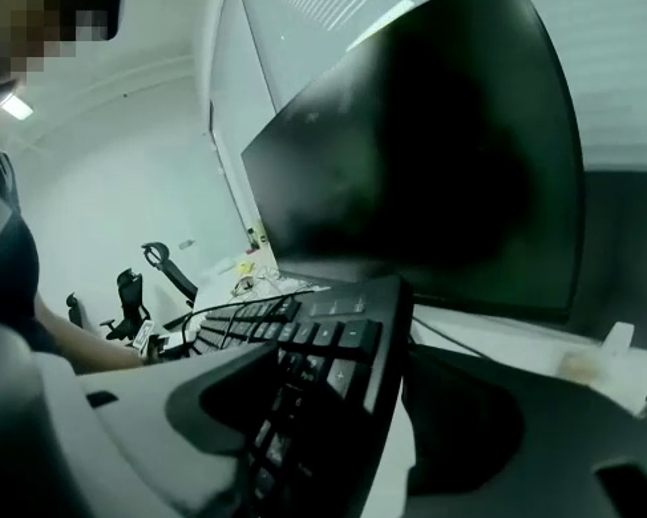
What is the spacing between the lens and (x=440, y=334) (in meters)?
0.322

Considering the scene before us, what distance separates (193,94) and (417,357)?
3593 mm

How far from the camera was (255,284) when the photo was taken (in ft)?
2.955

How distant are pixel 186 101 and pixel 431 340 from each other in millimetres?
3580

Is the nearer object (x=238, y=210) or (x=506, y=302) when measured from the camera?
(x=506, y=302)

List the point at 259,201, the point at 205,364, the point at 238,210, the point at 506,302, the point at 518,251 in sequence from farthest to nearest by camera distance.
the point at 238,210, the point at 259,201, the point at 506,302, the point at 518,251, the point at 205,364

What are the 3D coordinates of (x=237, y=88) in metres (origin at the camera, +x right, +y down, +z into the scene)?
(-0.522, -0.977, 0.892)

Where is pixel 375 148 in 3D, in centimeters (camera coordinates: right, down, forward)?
(6.4, -13.8, 22.2)

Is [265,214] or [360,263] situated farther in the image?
[265,214]

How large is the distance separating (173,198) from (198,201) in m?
0.346

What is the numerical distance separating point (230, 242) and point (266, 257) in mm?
1661

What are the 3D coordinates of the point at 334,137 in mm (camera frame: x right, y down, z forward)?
(14, -175, 260)

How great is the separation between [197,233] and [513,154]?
9.947 ft

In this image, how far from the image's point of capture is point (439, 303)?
25.0 cm

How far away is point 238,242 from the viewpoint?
8.932ft

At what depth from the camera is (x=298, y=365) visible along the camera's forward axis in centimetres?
10.8

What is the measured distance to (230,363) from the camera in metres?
0.079

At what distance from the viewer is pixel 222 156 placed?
2.188 meters

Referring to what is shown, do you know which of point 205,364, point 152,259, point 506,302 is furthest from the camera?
point 152,259

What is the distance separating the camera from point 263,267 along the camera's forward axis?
1108 mm

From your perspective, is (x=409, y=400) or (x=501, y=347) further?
(x=501, y=347)

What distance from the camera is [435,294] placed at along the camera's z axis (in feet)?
0.819

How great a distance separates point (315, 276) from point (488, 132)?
15.66 inches
